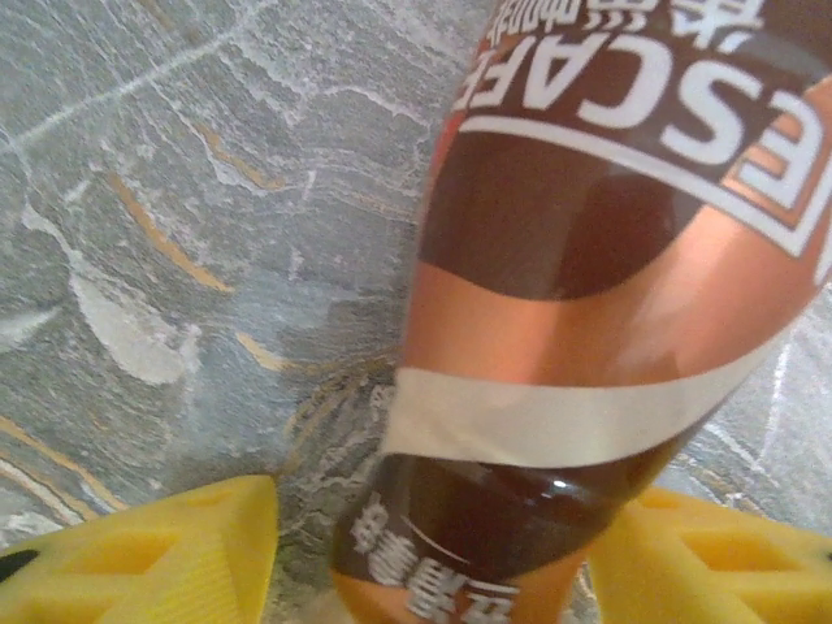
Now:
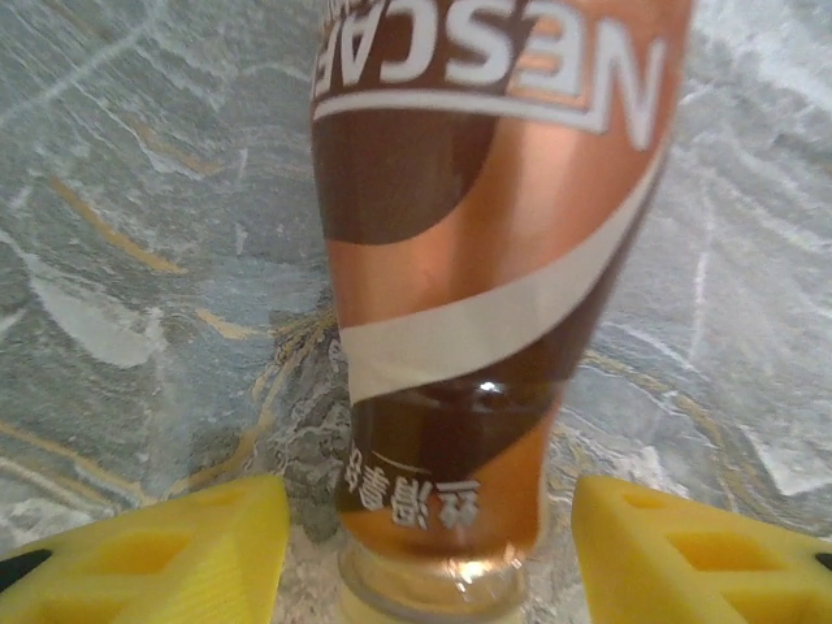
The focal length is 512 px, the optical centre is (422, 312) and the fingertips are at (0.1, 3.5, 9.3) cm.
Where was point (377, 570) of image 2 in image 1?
out of view
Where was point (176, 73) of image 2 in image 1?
[255, 84]
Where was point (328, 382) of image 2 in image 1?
[365, 431]
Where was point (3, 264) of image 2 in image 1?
[45, 257]
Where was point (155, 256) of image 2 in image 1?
[203, 270]
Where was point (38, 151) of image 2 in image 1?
[102, 146]
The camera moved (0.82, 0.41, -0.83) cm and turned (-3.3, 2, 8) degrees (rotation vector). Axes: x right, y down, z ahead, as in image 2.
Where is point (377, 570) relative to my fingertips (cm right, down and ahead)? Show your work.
Same point in image 1: out of view, so can't triangulate
Depth by eye ≈ 8.2 cm
Right of the camera = (x − centre x) × depth / focal length = (377 − 422) × 8.2 / 512 = -0.7 cm
Down from the camera = (y − centre y) × depth / focal length = (570 − 312) × 8.2 / 512 = 4.1 cm
Offset = (right, down, depth) − fingertips = (-0.7, 4.1, 8.2) − (0.1, 3.5, 9.3) = (-0.8, 0.6, -1.1) cm
Would closing now pinch that exact spot? yes
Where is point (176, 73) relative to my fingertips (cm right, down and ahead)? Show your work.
Same point in image 1: (255, 84)
Lens distortion: small
With the camera's turn undone = (255, 84) rotated by (3.3, -2, -8) degrees = (197, 73)
Shift in x = 197 − 176 = 21 px
Pixels from centre = 197 − 422 = -225 px
Depth = (focal length × move right − pixels from centre × move ahead) / shift = (512 × 0.82 − (-225) × (-0.83)) / 21 = (419.84 − 186.75) / 21 = 233.09 / 21 = 11.1 cm
Right of the camera = (x − centre x) × depth / focal length = (176 − 422) × 11.1 / 512 = -5.3 cm
Down from the camera = (y − centre y) × depth / focal length = (73 − 312) × 11.1 / 512 = -5.2 cm
Offset = (right, down, depth) − fingertips = (-5.3, -5.2, 11.1) − (0.1, 3.5, 9.3) = (-5.4, -8.7, 1.8) cm
Would closing now pinch that exact spot? no
